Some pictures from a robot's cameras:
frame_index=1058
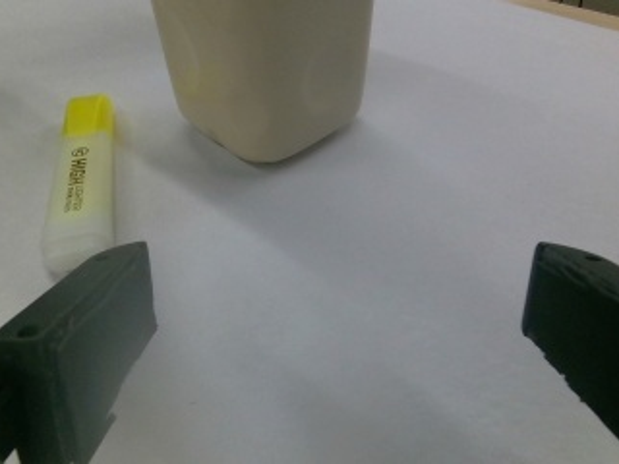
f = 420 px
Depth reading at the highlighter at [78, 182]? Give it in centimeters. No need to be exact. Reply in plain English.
It's about 17 centimetres away.
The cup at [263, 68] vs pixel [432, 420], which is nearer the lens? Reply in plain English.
It's pixel [432, 420].
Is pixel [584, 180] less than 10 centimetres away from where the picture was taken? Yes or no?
No.
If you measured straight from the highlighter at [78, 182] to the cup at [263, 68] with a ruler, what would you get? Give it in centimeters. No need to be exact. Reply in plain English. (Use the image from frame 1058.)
Looks like 9 centimetres.
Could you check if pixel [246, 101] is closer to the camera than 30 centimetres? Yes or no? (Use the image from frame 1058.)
Yes.
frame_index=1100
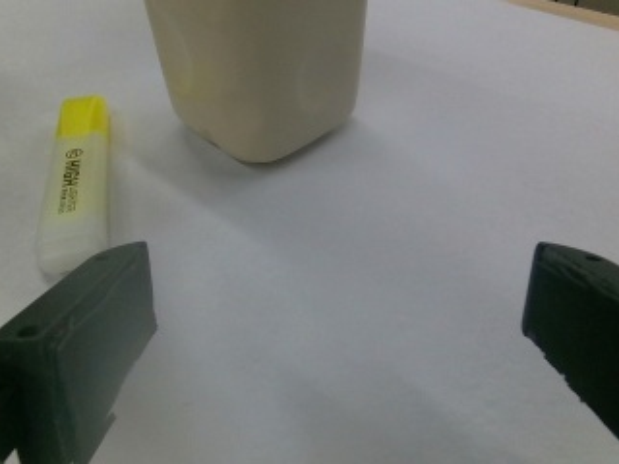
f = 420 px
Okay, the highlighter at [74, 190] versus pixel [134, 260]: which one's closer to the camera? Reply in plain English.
It looks like pixel [134, 260] is nearer.
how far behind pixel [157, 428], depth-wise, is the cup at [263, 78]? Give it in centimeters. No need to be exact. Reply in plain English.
Approximately 4 centimetres.
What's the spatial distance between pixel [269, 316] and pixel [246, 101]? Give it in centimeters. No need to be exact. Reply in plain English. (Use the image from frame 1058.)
Straight line: 9 centimetres.
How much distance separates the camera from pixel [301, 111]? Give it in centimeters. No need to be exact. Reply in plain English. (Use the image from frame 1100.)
The depth is 19 centimetres.
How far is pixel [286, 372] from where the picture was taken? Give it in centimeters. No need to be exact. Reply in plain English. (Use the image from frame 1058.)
That's 13 centimetres.
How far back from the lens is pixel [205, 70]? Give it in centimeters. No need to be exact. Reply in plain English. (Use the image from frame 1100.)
About 17 centimetres.
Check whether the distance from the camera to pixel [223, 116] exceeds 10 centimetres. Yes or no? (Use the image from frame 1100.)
Yes.
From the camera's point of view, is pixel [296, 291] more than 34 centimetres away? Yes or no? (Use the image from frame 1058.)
No.
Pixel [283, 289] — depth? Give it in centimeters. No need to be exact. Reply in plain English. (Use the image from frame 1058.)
I'd say 16 centimetres.
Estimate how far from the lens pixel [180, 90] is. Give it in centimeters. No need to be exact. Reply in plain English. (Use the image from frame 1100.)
The camera is 20 centimetres from pixel [180, 90].
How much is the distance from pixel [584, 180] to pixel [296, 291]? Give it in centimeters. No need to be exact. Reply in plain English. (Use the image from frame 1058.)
Around 15 centimetres.
